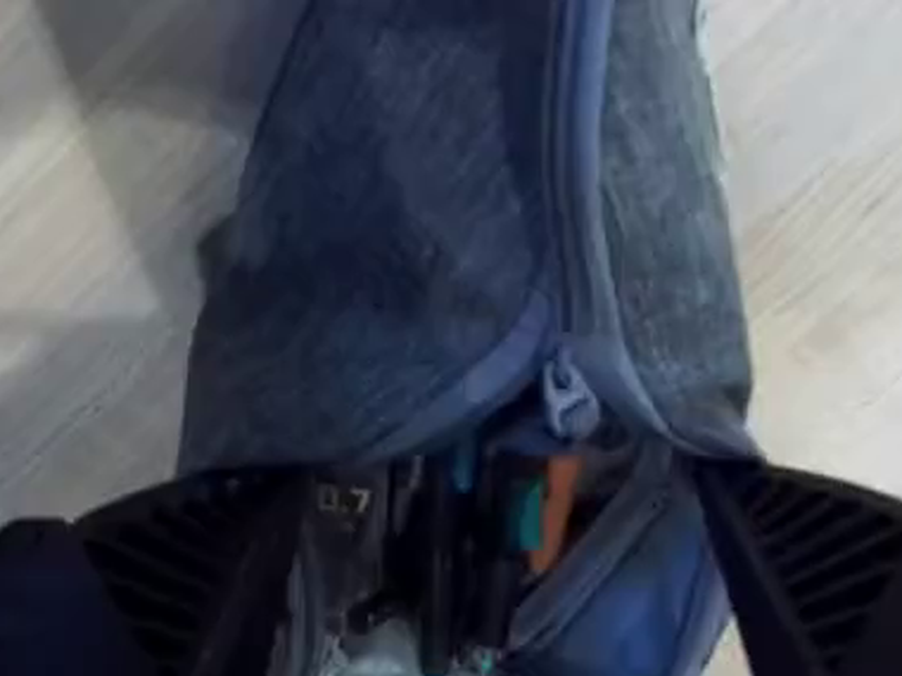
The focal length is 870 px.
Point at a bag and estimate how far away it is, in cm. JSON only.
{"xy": [468, 264], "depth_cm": 18.4}
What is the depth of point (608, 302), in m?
0.176
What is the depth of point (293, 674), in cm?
22.4
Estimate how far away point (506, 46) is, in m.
0.176
